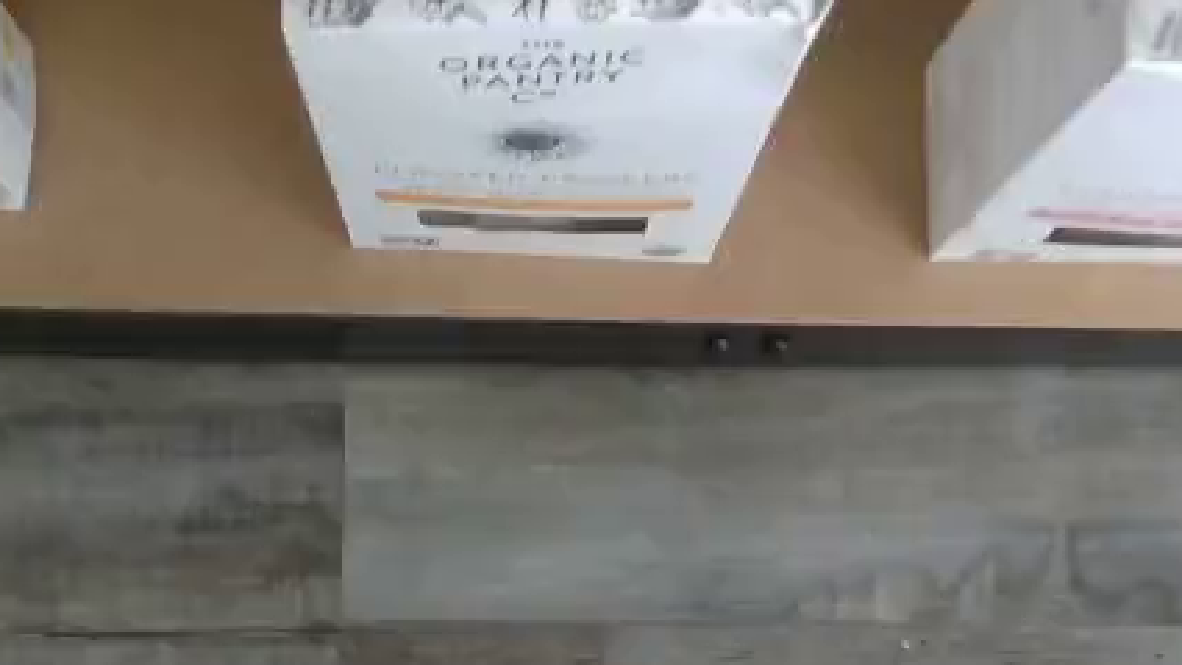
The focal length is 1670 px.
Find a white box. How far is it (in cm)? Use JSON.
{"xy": [563, 90], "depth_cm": 40.9}
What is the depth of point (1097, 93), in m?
0.39
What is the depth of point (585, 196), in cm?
48.7
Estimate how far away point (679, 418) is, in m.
0.62
